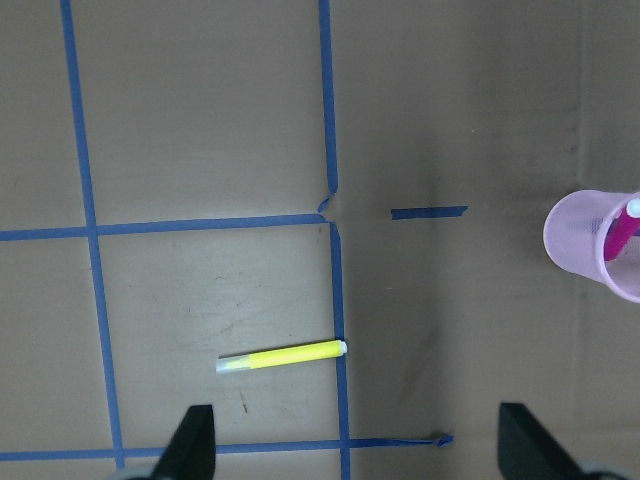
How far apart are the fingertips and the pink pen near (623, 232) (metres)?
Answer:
Estimated at 0.323 metres.
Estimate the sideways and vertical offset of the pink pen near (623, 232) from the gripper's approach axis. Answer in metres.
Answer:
It's 0.233 metres to the right and 0.042 metres up in the gripper's frame.
